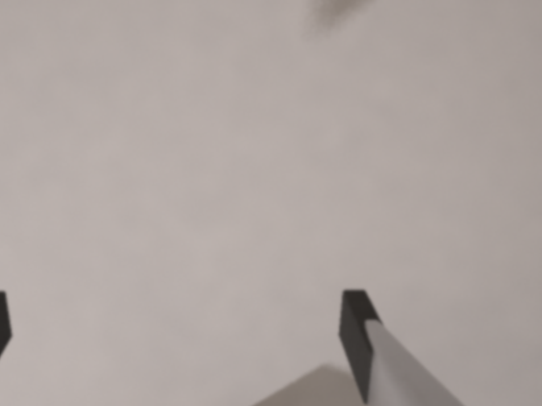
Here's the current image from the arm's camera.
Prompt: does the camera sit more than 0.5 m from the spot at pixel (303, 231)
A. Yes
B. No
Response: B.

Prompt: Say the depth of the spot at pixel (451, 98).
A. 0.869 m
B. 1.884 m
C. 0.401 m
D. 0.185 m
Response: D.

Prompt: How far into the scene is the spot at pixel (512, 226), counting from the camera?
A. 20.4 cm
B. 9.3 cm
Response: A.

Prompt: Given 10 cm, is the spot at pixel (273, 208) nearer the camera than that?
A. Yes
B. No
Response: B.

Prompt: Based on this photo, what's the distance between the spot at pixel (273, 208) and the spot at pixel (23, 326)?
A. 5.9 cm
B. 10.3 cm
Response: B.

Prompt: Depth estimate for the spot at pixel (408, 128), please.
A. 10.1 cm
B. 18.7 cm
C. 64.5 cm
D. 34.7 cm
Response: B.

